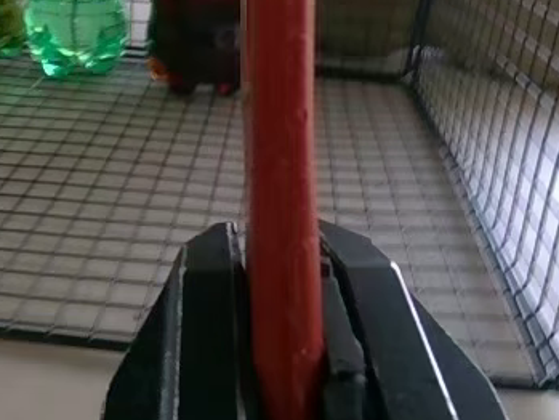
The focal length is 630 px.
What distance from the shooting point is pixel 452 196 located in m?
0.29

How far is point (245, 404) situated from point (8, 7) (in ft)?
1.14

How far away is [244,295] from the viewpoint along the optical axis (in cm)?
7.3

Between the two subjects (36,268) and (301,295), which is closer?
(301,295)

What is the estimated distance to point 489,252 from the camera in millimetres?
255

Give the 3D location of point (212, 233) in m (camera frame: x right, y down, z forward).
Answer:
(-0.009, 0.003, 0.084)

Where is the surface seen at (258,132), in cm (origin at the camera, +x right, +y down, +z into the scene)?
(-0.2, -0.8, 6.3)

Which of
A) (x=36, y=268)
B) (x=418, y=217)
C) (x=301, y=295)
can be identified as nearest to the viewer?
(x=301, y=295)

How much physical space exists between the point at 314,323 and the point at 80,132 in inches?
10.30

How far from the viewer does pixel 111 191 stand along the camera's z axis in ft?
0.85

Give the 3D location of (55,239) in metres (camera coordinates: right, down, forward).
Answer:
(-0.082, 0.011, 0.225)

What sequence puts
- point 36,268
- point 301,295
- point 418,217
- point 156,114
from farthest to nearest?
point 156,114, point 418,217, point 36,268, point 301,295

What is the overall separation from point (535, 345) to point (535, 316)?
0.048 feet

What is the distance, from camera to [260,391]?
0.06 m

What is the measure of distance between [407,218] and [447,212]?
0.064 ft

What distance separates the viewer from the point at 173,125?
318 mm

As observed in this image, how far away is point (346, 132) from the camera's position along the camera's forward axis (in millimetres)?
338

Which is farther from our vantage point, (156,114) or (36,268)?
(156,114)

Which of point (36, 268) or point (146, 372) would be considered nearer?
point (146, 372)

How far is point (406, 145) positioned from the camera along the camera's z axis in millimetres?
331

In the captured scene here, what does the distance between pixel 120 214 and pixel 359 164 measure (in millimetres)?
121

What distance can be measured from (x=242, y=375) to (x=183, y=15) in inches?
11.46

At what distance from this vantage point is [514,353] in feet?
0.68
